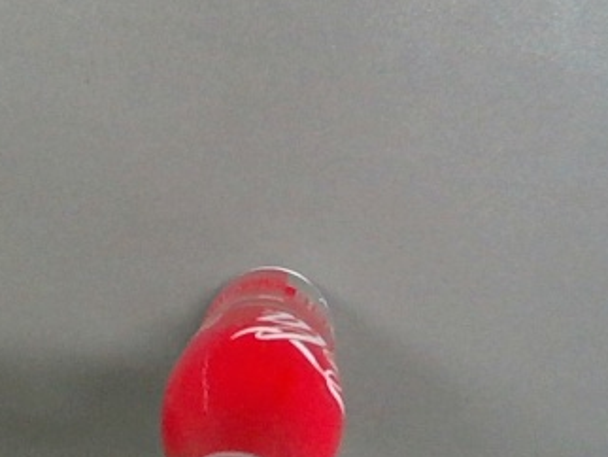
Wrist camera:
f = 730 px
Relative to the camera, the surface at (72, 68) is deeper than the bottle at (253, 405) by 4.9 inches.
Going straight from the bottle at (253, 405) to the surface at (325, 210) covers 5.6 inches.
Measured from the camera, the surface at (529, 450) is 12.5 inches away.
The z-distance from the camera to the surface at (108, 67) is 11.7 inches.
